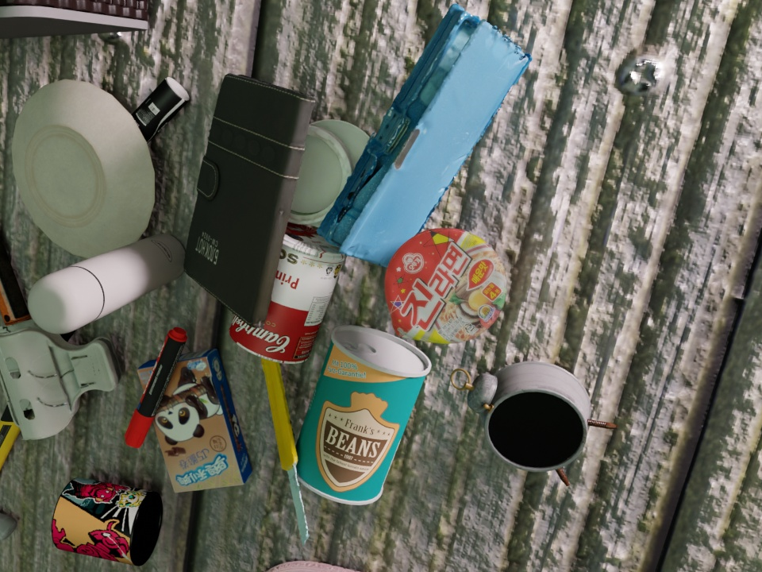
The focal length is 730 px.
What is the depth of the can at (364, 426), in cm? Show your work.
Edge pixels: (387, 333), (326, 498)
Real size parallel to the image plane ≈ 17.3 cm
Size in the image = sqrt((387 - 326)^2 + (498 - 333)^2) = 176 px
Distance = focal length * real size / size in the image = 730 * 17.3 / 176 = 71.8 cm
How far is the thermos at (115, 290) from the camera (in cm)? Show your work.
Edge pixels: (31, 319), (181, 243)
Real size parallel to the image plane ≈ 15.7 cm
Size in the image = sqrt((181 - 31)^2 + (319 - 243)^2) = 168 px
Distance = focal length * real size / size in the image = 730 * 15.7 / 168 = 68.2 cm
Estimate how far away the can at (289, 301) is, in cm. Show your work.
Edge pixels: (324, 239), (257, 356)
Real size parallel to the image plane ≈ 13.3 cm
Size in the image = sqrt((324 - 257)^2 + (356 - 239)^2) = 135 px
Distance = focal length * real size / size in the image = 730 * 13.3 / 135 = 71.9 cm
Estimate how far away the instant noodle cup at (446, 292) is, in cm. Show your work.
Edge pixels: (384, 285), (509, 285)
Real size parallel to the image plane ≈ 11.3 cm
Size in the image = 509 - 384 = 125 px
Distance = focal length * real size / size in the image = 730 * 11.3 / 125 = 66.0 cm
